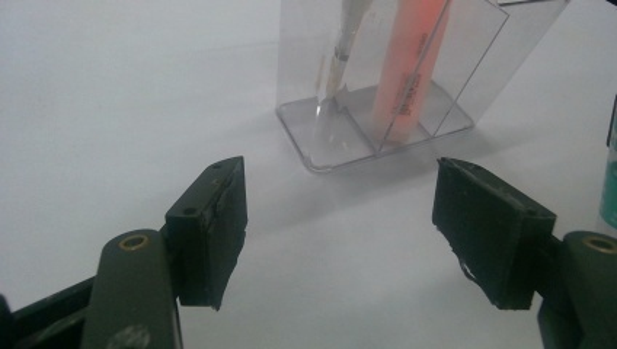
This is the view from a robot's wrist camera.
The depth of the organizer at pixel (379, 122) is 15.9 centimeters.
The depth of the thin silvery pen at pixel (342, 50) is 11.5 centimeters.
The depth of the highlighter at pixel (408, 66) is 13.3 centimeters.
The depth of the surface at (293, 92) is 16.4 centimeters.
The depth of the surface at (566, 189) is 18.7 centimeters.
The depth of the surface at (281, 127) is 19.1 centimeters.
